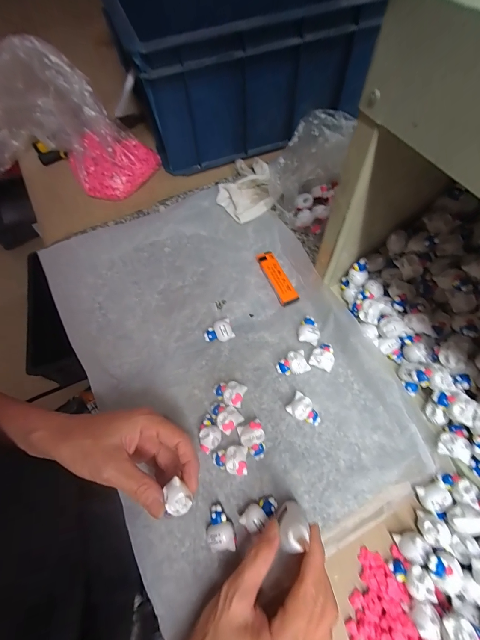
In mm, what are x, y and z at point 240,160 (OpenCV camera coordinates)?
(1, -257, 476)

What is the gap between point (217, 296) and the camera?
37.7 cm

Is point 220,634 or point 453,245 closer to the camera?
point 220,634

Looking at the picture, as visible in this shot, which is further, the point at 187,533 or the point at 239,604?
the point at 187,533

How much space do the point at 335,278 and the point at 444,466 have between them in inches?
8.79

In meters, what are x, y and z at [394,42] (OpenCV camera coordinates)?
(0.084, -0.150, 0.160)

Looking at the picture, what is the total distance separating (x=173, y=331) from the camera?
1.182 ft

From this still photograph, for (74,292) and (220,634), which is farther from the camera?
(74,292)

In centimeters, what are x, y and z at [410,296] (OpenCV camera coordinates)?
(18.4, -2.5, 32.0)

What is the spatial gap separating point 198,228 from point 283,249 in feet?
0.426

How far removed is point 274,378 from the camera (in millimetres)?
339

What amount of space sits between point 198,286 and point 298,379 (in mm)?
175

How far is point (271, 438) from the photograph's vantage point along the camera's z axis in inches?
12.25

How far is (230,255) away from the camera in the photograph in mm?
412

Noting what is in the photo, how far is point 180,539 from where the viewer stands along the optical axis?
10.82 inches

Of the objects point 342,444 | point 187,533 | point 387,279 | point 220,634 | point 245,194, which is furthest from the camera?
point 245,194

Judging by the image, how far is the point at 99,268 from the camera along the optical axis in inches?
15.96

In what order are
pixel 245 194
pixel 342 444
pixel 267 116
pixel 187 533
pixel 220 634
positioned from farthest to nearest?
pixel 267 116
pixel 245 194
pixel 342 444
pixel 187 533
pixel 220 634

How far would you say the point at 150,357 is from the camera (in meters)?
0.349

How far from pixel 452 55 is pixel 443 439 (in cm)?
29.3

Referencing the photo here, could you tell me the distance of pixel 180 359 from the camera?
35.1 cm

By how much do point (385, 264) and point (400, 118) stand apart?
19.4 cm

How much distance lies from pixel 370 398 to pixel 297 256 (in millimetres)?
198
